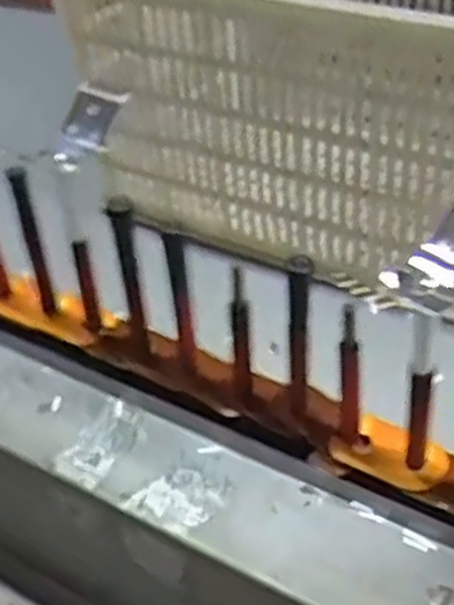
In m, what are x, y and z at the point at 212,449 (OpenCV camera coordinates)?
(-0.011, 0.111, 0.630)

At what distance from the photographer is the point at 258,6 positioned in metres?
0.629

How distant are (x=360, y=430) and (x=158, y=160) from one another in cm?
33.7

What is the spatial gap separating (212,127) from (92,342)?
0.690ft

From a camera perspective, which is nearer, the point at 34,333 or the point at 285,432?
the point at 285,432

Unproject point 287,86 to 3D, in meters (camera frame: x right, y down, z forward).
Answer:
(0.048, -0.169, 0.673)

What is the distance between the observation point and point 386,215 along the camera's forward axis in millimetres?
691

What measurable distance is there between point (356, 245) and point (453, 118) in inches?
6.41

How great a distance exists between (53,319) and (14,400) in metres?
0.080

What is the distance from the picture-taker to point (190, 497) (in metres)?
0.601

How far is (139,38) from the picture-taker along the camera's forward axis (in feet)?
2.361

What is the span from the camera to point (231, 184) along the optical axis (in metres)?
0.764

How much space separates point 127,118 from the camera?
784 millimetres

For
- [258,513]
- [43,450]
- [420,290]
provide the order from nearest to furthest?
[420,290], [258,513], [43,450]

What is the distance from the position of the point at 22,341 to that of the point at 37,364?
0.104 ft

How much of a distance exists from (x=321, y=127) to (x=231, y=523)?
31.7cm

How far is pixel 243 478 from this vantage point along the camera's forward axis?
2.010 feet

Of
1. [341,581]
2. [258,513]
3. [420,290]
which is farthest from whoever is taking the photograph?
[258,513]

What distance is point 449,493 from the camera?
1.824 feet

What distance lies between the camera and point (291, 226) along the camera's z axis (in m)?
0.759

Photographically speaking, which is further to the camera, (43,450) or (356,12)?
(43,450)

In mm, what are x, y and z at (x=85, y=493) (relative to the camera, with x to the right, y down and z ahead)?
(-104, 140, 620)

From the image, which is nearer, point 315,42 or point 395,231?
point 315,42
